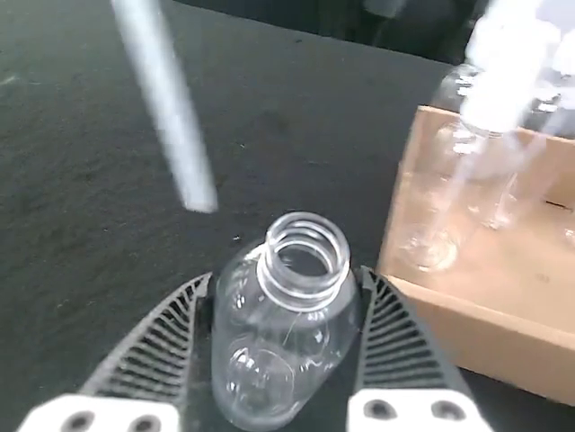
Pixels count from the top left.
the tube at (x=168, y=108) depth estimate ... 327 millimeters
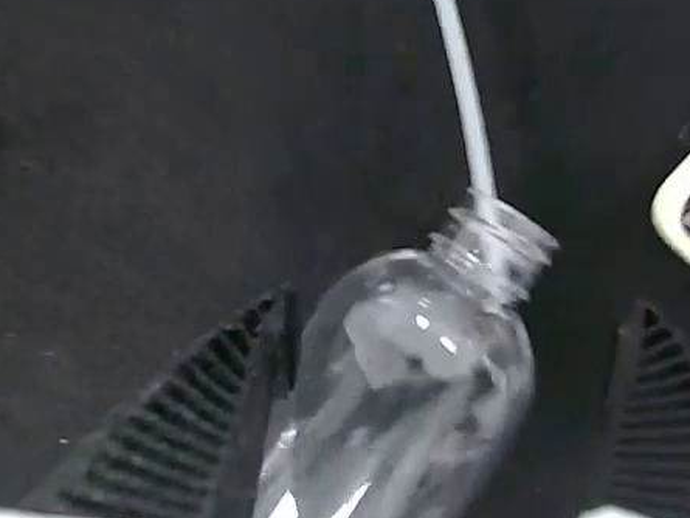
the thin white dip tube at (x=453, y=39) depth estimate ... 142 millimeters
